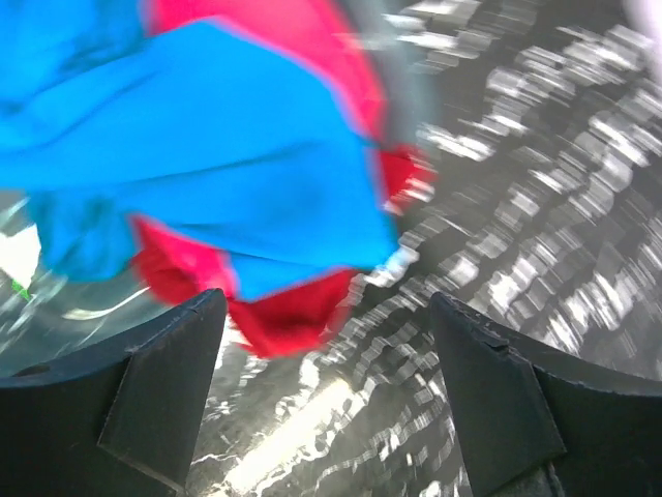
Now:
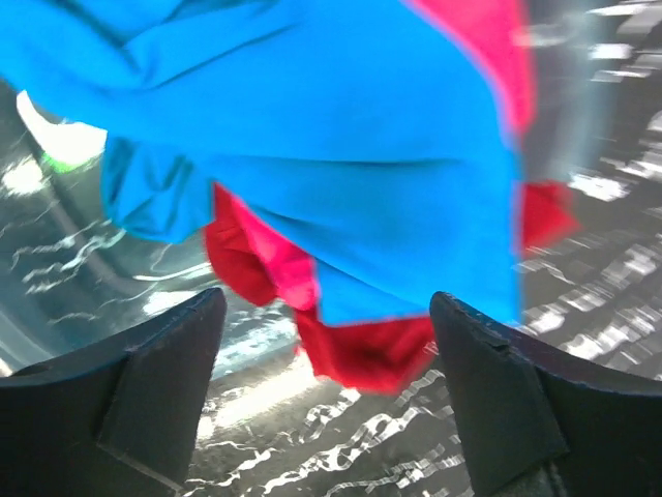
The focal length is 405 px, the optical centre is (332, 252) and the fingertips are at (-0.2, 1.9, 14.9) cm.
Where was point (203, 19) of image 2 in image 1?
[85, 76]
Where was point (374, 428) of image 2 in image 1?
[341, 407]
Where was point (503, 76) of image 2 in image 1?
[333, 73]
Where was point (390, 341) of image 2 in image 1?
[304, 303]
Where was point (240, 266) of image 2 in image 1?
[171, 282]
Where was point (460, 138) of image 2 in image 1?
[309, 125]
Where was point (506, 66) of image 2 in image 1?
[334, 66]
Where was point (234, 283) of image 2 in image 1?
[170, 297]
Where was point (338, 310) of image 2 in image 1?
[255, 287]
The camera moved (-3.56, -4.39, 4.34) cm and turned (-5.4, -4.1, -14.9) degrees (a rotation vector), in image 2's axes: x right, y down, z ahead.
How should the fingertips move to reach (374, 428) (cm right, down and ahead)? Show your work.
In image 1: (341, 407)
Lens distortion: small
With the camera's turn undone = (341, 407) rotated by (5.4, 4.1, 14.9) degrees = (335, 366)
Shift in y = 366 − 428 = -62 px
Pixels from centre = 366 − 252 = 114 px
Depth = (focal length × move down − pixels from centre × move ahead) ÷ shift = (405 × (-4.39) − 114 × 4.34) ÷ (-62) = (-1777.95 − 494.76) ÷ (-62) = -2272.71 ÷ (-62) = 36.7 cm
Right of the camera = (x − centre x) × depth ÷ focal length = (374 − 332) × 36.7 ÷ 405 = 3.8 cm
Down from the camera = (y − centre y) × depth ÷ focal length = (428 − 252) × 36.7 ÷ 405 = 15.9 cm
From the fingertips = (right, down, depth) − fingertips = (3.8, 15.9, 36.7) − (-0.2, 1.9, 14.9) = (4.0, 14.0, 21.8) cm
Is that point where the fingertips would close? no
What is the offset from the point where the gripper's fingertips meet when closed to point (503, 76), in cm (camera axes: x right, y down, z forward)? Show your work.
In image 1: (333, 73)
Lens distortion: small
With the camera's turn undone = (333, 73) rotated by (5.4, 4.1, 14.9) degrees = (416, 35)
Shift in x = 416 − 503 = -87 px
Pixels from centre = 416 − 332 = 84 px
Depth = (focal length × move right − pixels from centre × move ahead) ÷ shift = (405 × (-3.56) − 84 × 4.34) ÷ (-87) = (-1441.8 − 364.56) ÷ (-87) = -1806.36 ÷ (-87) = 20.8 cm
Right of the camera = (x − centre x) × depth ÷ focal length = (503 − 332) × 20.8 ÷ 405 = 8.8 cm
Down from the camera = (y − centre y) × depth ÷ focal length = (76 − 252) × 20.8 ÷ 405 = -9.0 cm
From the fingertips = (right, down, depth) − fingertips = (8.8, -9.0, 20.8) − (-0.2, 1.9, 14.9) = (9.0, -10.9, 5.9) cm
Is that point where the fingertips would close? no
